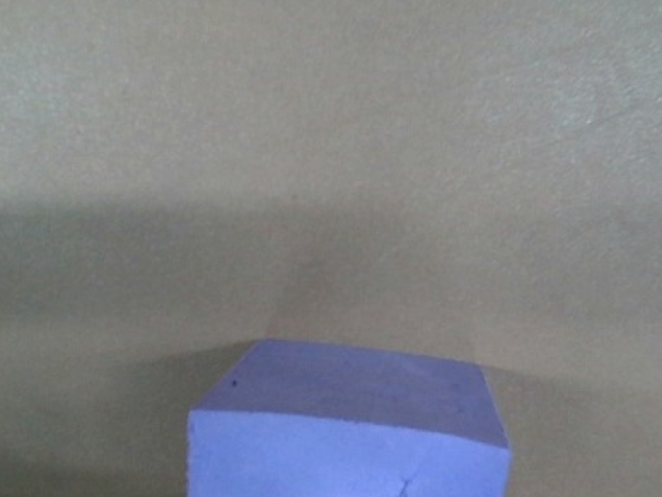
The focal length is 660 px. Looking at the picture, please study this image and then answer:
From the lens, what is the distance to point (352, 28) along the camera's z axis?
0.17 metres

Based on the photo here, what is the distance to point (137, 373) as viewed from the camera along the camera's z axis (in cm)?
18.1

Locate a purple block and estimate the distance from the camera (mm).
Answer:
[343,487], 117 mm

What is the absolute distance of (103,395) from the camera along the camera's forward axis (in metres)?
0.18

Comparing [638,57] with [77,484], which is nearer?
[638,57]

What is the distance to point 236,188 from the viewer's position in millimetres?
175

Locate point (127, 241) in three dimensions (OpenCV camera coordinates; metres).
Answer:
(-0.053, -0.002, 0.178)

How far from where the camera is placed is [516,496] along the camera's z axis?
6.94 inches

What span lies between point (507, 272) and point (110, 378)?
4.34 inches

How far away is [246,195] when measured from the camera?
175 mm

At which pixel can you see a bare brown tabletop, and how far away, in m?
[386,101], 0.169 m

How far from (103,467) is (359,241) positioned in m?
0.09

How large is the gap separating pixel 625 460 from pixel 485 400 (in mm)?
59

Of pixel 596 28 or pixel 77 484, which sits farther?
pixel 77 484

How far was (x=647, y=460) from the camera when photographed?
17.2cm

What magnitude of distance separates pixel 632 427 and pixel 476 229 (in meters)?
0.07

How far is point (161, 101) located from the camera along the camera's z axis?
0.571 ft

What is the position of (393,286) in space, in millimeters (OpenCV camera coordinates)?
(17, 10, 174)
